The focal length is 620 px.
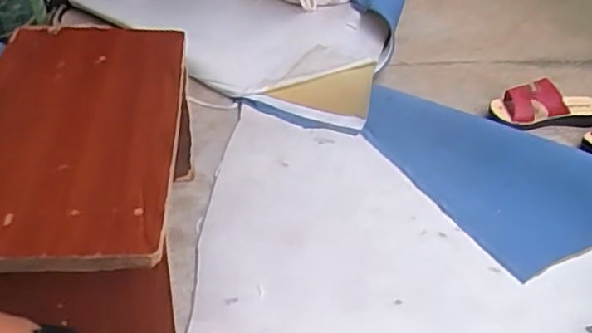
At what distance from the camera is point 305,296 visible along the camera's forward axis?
879 mm

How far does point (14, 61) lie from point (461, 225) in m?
0.70

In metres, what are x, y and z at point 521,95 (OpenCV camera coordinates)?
(0.430, -0.135, 1.161)

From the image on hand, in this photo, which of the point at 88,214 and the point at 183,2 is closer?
the point at 88,214

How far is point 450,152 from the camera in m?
1.08

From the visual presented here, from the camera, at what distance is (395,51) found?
1.37 m

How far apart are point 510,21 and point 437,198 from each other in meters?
0.62

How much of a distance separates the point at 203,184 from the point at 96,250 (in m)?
0.47

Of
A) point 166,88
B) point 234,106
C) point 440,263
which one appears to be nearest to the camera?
point 166,88

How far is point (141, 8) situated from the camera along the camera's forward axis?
1495 millimetres

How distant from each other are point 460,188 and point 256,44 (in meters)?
0.57

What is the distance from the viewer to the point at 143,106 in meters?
0.78

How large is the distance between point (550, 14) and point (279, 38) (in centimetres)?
67.0

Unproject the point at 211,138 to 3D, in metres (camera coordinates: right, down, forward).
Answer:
(-0.155, -0.052, 1.157)

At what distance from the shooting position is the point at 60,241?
613mm

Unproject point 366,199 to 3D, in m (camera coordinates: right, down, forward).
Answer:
(0.115, 0.054, 1.009)

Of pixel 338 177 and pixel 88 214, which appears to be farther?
pixel 338 177

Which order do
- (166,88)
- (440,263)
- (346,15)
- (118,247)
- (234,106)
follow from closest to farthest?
(118,247), (166,88), (440,263), (234,106), (346,15)

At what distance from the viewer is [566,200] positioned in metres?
0.97

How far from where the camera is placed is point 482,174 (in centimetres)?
104.1

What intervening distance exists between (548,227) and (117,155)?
656 millimetres

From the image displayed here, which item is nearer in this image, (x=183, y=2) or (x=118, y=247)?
(x=118, y=247)

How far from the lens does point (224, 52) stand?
1.34 metres
